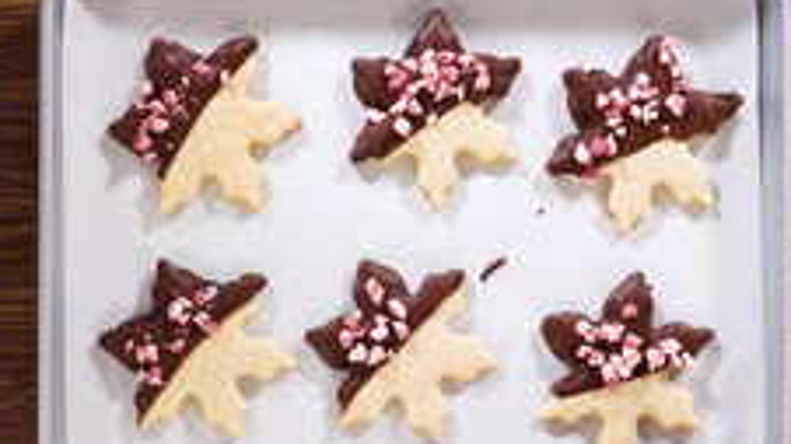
How wide do my fingers need to spread to hold the chocolate dipped star cookie seen at (435, 106)?
Answer: 0.083 m.
